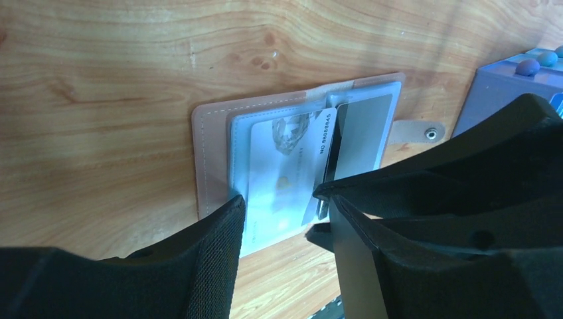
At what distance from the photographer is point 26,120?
84 mm

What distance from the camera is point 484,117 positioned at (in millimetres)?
317

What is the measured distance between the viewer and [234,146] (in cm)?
13.4

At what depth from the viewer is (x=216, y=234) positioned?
96 millimetres

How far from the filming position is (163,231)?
13.5 cm

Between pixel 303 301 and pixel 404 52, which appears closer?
pixel 404 52

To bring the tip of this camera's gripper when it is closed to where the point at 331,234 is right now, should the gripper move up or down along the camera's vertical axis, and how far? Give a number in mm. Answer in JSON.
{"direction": "down", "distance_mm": 18}

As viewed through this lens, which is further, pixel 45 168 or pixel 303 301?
pixel 303 301

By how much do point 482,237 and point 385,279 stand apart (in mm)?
80

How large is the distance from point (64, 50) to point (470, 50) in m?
0.314

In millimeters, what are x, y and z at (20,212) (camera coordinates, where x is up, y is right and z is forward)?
(-16, -88, 93)

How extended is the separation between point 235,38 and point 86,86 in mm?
56

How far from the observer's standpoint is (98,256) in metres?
0.119

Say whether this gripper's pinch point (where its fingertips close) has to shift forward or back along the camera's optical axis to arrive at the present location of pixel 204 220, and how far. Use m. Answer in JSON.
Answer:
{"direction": "back", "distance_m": 0.045}

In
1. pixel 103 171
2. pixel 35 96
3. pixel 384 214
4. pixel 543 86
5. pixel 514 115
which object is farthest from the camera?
pixel 543 86

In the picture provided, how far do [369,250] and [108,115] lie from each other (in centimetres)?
9.4

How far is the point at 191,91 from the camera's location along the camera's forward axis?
11.2 cm

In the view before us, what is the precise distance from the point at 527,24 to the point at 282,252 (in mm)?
400

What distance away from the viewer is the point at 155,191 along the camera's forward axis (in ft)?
0.401

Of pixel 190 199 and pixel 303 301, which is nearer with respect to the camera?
pixel 190 199

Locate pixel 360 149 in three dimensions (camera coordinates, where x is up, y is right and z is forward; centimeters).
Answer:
(0.9, 5.2, 20.2)

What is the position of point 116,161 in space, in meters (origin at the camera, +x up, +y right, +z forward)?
(0.000, -0.063, 0.106)

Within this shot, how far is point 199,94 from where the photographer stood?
115 mm

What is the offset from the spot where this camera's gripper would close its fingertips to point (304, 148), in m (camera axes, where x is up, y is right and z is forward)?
(0.026, 0.011, 0.015)

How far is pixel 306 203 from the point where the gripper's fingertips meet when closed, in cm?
4.3

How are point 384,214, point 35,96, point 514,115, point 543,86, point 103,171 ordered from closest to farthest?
point 35,96 < point 103,171 < point 514,115 < point 384,214 < point 543,86

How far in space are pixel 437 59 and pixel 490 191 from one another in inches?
5.26
